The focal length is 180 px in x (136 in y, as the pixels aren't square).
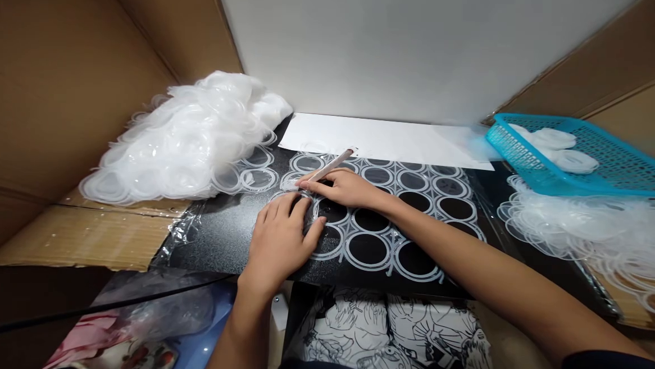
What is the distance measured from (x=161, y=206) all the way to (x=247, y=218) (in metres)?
0.141

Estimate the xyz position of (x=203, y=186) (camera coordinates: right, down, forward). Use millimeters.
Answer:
(-181, 4, 244)

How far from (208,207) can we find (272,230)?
14.2cm

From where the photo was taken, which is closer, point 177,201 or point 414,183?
point 177,201

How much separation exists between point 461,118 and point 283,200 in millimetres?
538

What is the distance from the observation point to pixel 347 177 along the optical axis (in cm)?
27.0

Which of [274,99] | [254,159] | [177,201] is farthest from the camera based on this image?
[274,99]

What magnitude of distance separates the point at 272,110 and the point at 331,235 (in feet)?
1.241

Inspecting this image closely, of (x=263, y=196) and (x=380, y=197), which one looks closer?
(x=380, y=197)

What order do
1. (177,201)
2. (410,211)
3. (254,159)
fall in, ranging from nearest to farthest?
(410,211) → (177,201) → (254,159)

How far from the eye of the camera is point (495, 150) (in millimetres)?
444

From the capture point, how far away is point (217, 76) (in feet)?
1.123

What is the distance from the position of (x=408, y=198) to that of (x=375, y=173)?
0.088m

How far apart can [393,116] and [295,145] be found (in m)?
0.296

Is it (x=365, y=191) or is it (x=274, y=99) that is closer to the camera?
(x=365, y=191)

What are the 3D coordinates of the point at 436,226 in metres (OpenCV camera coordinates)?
(0.138, 0.072, 0.234)

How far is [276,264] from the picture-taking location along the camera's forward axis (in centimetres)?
20.4

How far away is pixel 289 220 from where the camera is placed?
0.801 ft

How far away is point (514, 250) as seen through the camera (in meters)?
0.301

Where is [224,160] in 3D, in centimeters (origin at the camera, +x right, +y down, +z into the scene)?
(-17.3, -5.3, 28.2)

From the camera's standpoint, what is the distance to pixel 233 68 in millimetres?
362

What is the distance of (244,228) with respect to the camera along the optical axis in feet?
0.890

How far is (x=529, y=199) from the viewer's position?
347mm
